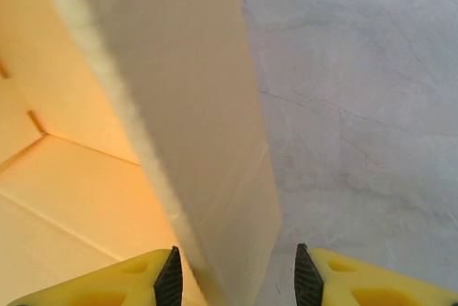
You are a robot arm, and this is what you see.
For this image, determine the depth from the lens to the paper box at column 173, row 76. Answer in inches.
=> Approx. 2.8 in.
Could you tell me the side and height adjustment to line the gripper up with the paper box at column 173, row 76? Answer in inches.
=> Left by 0.5 in, up by 2.0 in.
